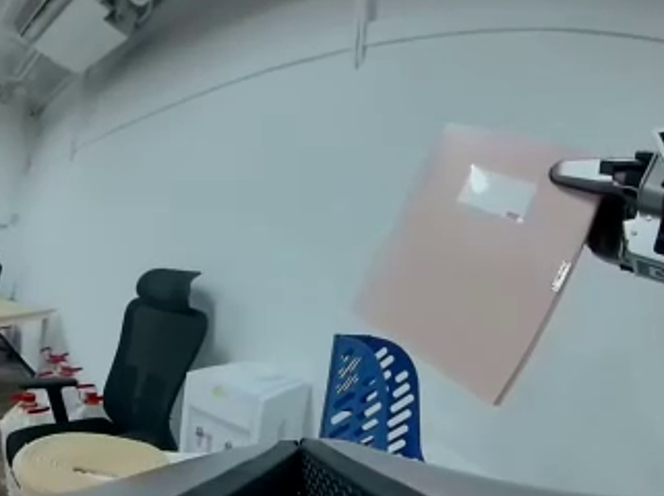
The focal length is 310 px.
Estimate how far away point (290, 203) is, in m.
1.193
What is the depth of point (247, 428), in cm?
84.2
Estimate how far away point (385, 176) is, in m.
1.020
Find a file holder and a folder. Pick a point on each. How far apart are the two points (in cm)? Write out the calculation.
File holder: at (371, 395), depth ≈ 44.8 cm
Folder: at (480, 259), depth ≈ 35.5 cm
Offset in the image plane ≈ 23.2 cm
Depth offset = 44.8 - 35.5 = 9.3 cm
Distance = sqrt(offset in the image plane^2 + depth offset^2) = sqrt(23.2^2 + 9.3^2) = 25.0 cm
